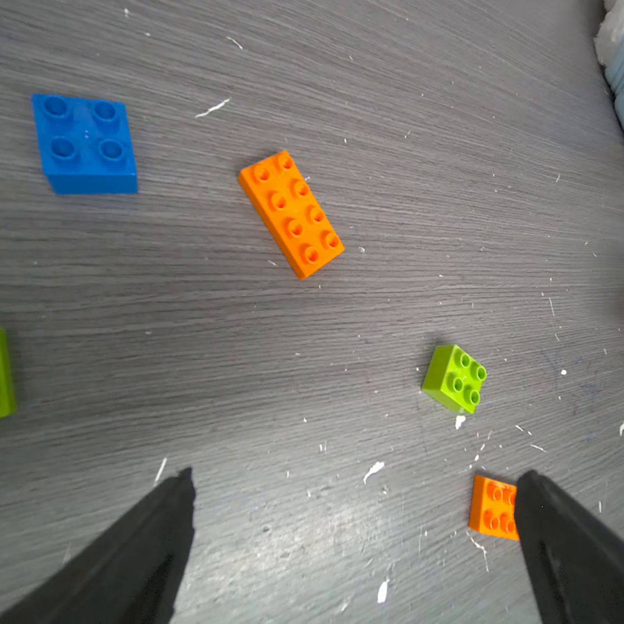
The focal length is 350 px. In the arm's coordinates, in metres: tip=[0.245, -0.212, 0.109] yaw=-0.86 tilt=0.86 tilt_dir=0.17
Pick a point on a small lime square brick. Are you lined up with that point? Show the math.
Small lime square brick: at (456, 378)
Where the gripper would land if it went straight down: (252, 451)
Error right in the picture ≈ 0.119 m
Error up in the picture ≈ 0.035 m
Picture right, in the arm's axes = (cos(yaw), sin(yaw)) = (cos(-0.86), sin(-0.86)) = (0.652, -0.758)
Picture up, in the arm's axes = (-sin(yaw), cos(yaw)) = (0.758, 0.652)
Move = error right * picture right + error up * picture up = 0.119 * (0.652, -0.758) + 0.035 * (0.758, 0.652) = (0.104, -0.067) m
Target = tip + move = (0.245, -0.212) + (0.104, -0.067) = (0.349, -0.279) m
Distance to move = sqrt(0.104^2 + (-0.067)^2) = 0.124 m
Lined up (within 0.02 m)? 0.124 >= 0.02, so no
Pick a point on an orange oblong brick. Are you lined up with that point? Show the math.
Orange oblong brick: at (291, 214)
Where the gripper would land if it went straight down: (252, 451)
Error right in the picture ≈ 0.010 m
Error up in the picture ≈ 0.118 m
Picture right, in the arm's axes = (cos(yaw), sin(yaw)) = (cos(-0.86), sin(-0.86)) = (0.652, -0.758)
Picture up, in the arm's axes = (-sin(yaw), cos(yaw)) = (0.758, 0.652)
Move = error right * picture right + error up * picture up = 0.010 * (0.652, -0.758) + 0.118 * (0.758, 0.652) = (0.096, 0.069) m
Target = tip + move = (0.245, -0.212) + (0.096, 0.069) = (0.341, -0.143) m
Distance to move = sqrt(0.096^2 + 0.069^2) = 0.118 m
Lined up (within 0.02 m)? 0.118 >= 0.02, so no
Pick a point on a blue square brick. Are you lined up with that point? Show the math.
Blue square brick: at (85, 144)
Where the gripper would land if it went straight down: (252, 451)
Error right in the picture ≈ -0.083 m
Error up in the picture ≈ 0.119 m
Picture right, in the arm's axes = (cos(yaw), sin(yaw)) = (cos(-0.86), sin(-0.86)) = (0.652, -0.758)
Picture up, in the arm's axes = (-sin(yaw), cos(yaw)) = (0.758, 0.652)
Move = error right * picture right + error up * picture up = -0.083 * (0.652, -0.758) + 0.119 * (0.758, 0.652) = (0.036, 0.141) m
Target = tip + move = (0.245, -0.212) + (0.036, 0.141) = (0.281, -0.071) m
Distance to move = sqrt(0.036^2 + 0.141^2) = 0.146 m
Lined up (within 0.02 m)? 0.146 >= 0.02, so no
